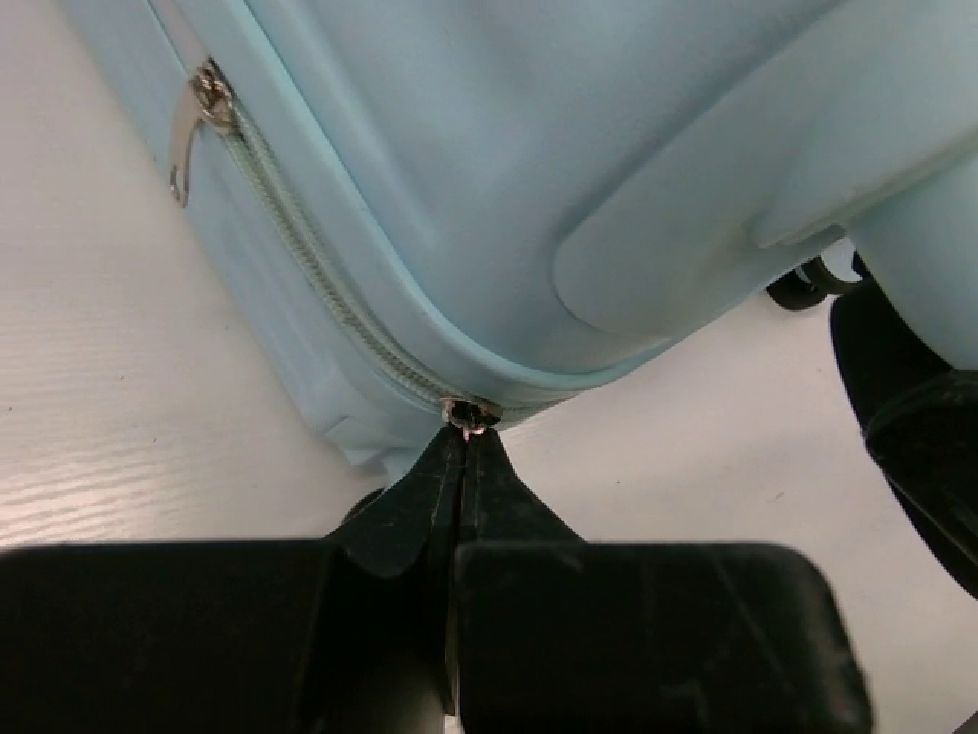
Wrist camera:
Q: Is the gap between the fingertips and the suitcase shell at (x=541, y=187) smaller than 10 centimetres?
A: Yes.
